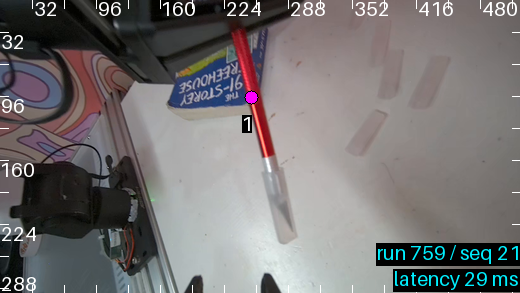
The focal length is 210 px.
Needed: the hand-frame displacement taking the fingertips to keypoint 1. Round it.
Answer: To touch keypoint 1, the robot must shift its gripper 1 centimetre to the right, 7 centimetres up and 6 centimetres forward.
